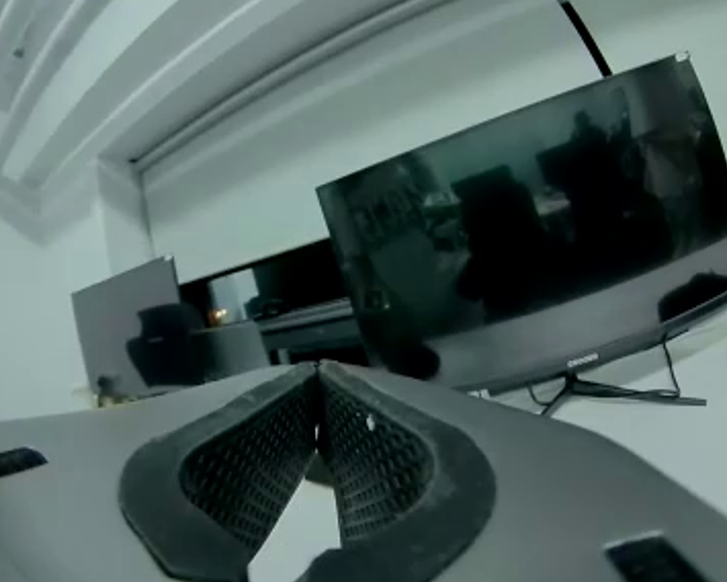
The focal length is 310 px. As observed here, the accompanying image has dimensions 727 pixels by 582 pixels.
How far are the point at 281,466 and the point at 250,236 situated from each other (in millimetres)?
976

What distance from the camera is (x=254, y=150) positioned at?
91.3cm

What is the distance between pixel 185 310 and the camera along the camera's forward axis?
2.085 ft

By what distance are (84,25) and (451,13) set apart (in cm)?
114.9

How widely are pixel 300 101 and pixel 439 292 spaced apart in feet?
2.554

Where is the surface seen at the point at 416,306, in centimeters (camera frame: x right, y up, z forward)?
(7.6, -2.3, 44.9)

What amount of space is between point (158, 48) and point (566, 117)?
1.183m

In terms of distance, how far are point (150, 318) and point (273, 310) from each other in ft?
1.577

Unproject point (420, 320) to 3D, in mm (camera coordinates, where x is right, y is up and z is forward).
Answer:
(82, -43, 453)

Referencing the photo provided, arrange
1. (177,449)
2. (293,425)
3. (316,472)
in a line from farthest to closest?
(316,472) > (293,425) > (177,449)

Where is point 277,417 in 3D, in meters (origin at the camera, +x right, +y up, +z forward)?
(-0.025, -0.039, 0.092)

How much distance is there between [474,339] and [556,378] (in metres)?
0.245

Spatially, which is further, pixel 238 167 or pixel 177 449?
pixel 238 167

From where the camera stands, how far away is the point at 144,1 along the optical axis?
0.556m

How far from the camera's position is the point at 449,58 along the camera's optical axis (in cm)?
69.7

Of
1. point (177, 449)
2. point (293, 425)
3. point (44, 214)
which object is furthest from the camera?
point (44, 214)

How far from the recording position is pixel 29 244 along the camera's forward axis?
1115 millimetres

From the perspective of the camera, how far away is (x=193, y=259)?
1070 millimetres

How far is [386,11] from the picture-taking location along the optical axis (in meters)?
0.669

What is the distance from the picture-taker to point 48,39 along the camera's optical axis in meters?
0.472

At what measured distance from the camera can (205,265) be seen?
1056 mm

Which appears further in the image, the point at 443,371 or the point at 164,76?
the point at 164,76

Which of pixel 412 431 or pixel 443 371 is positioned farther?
pixel 443 371
